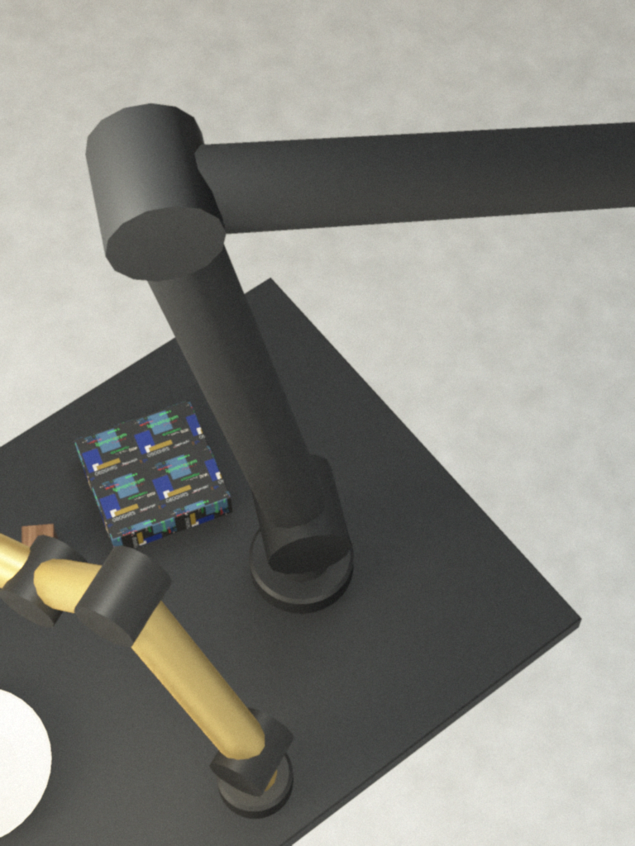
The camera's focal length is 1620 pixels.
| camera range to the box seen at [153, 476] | 6 ft |
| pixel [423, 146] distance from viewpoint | 4 ft |
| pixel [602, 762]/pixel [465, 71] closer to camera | pixel [602, 762] |
